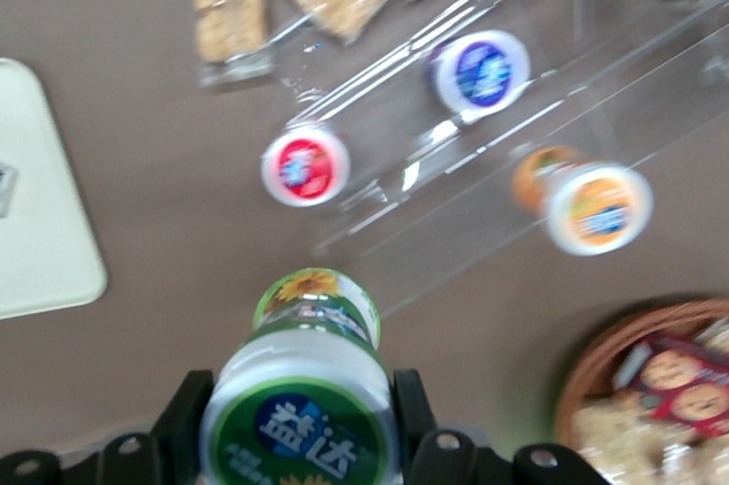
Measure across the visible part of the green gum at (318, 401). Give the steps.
True span ≈ 4.5 cm
Opposite edges: (209, 401), (390, 401)
Apparent span = 390 - 209 = 181 px
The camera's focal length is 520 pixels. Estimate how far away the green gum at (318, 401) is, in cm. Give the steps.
Distance from the camera = focal length * true span / apparent span = 520 * 4.5 / 181 = 12.9 cm
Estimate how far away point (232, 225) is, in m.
0.553
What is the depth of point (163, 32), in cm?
49.7
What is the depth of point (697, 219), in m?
0.554
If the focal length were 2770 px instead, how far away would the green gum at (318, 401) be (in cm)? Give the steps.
Distance from the camera = focal length * true span / apparent span = 2770 * 4.5 / 181 = 68.9 cm
